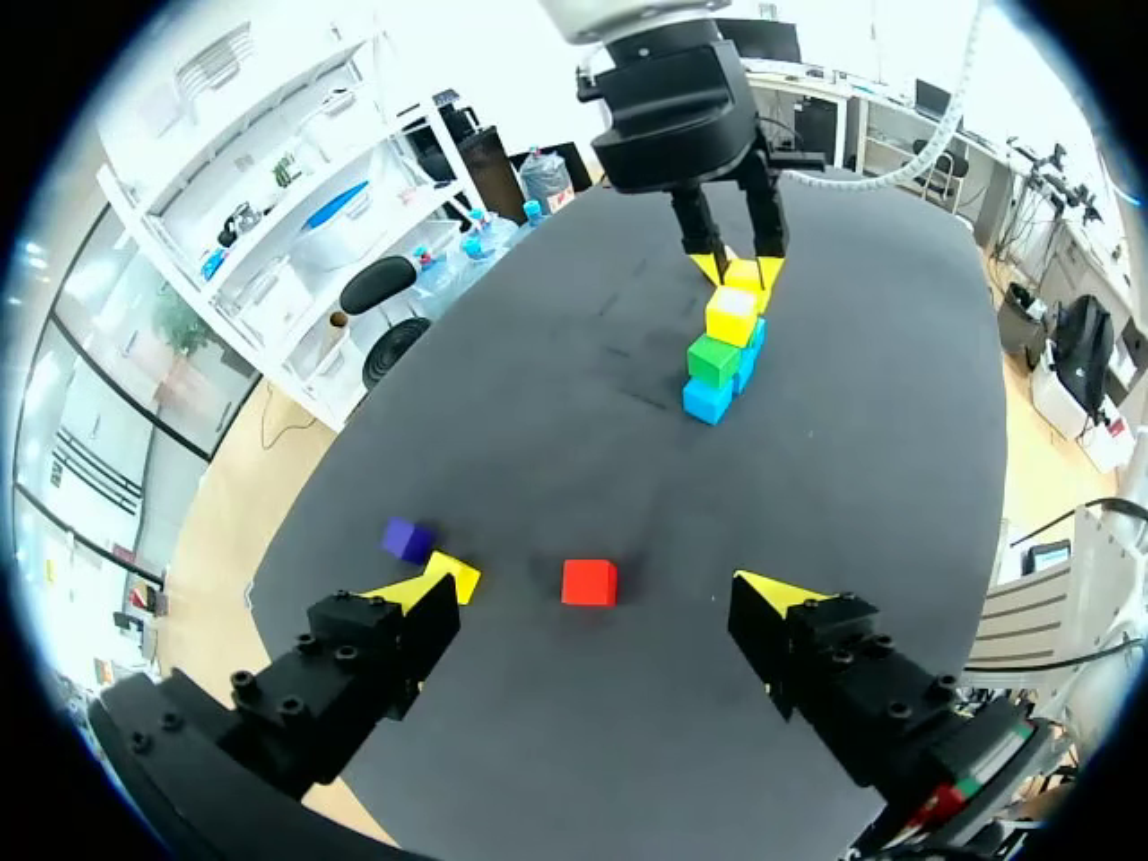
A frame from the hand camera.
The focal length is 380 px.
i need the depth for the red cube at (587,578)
about 23.4 centimetres
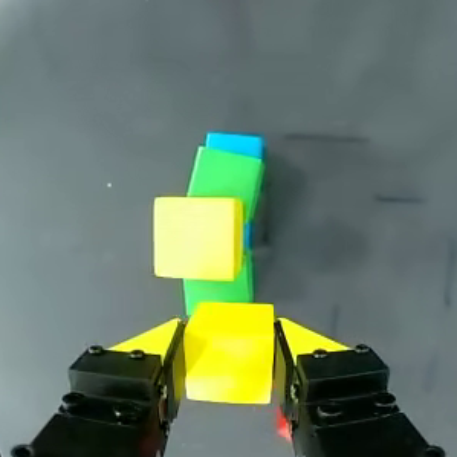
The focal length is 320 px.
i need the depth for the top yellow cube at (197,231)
about 11.5 centimetres
